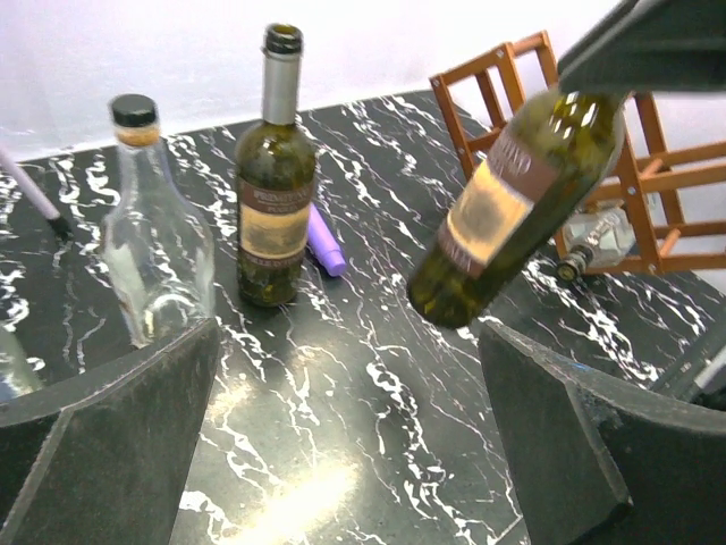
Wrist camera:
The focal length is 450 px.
[request] Tell me the sideways distance I'd have to cover to line up with the black cap @ column 132, row 110.
[reply] 144 millimetres to the left
[request] Tell me the sideways distance I'd have to cover to line up with the wine bottle @ column 276, row 156.
[reply] 65 millimetres to the left
[request] How far is the black cap @ column 132, row 110 from me, looking through this camera?
[reply] 288 millimetres
